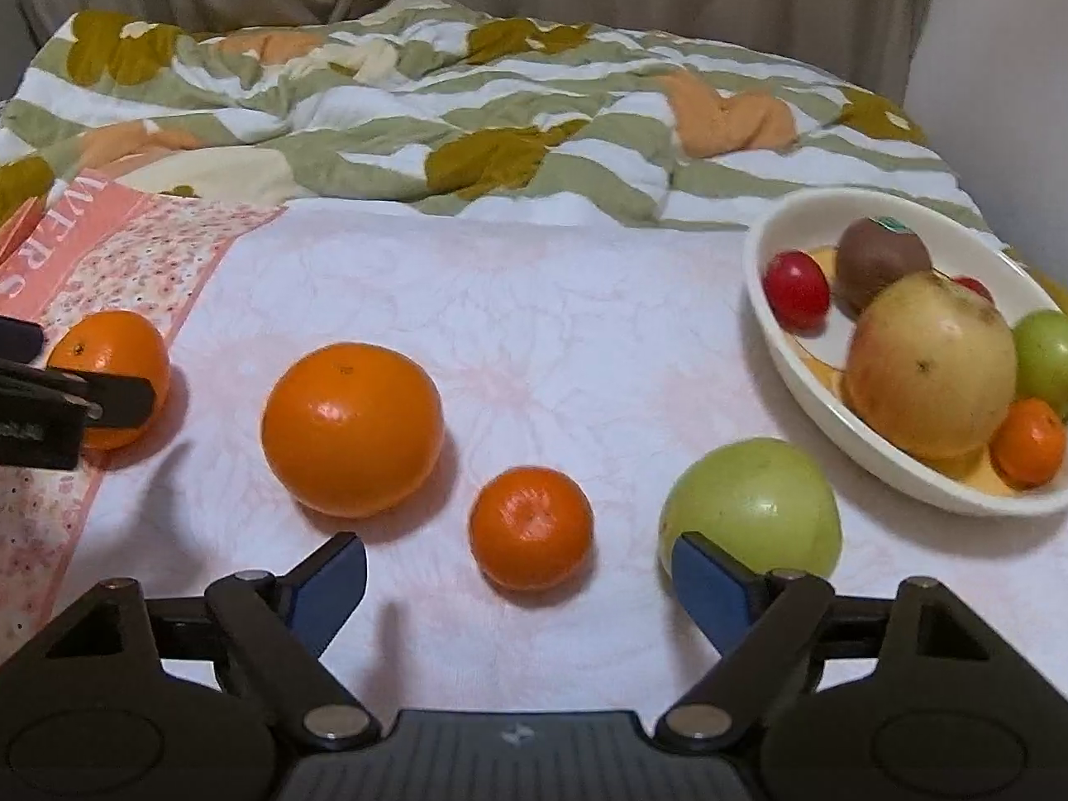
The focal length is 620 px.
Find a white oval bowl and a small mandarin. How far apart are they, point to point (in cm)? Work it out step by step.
White oval bowl: pixel (912, 478), depth ≈ 17.6 cm
Small mandarin: pixel (531, 527), depth ≈ 17.0 cm
Offset across the image ≈ 13.0 cm
Depth offset = 17.6 − 17.0 = 0.6 cm
Distance = √(offset across the image² + depth offset²) = √(13.0² + 0.6²) = 13.0 cm
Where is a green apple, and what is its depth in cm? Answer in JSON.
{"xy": [750, 512], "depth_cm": 15.5}
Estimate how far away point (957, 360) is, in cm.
17.3
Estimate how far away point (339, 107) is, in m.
0.765
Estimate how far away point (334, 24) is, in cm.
103.5
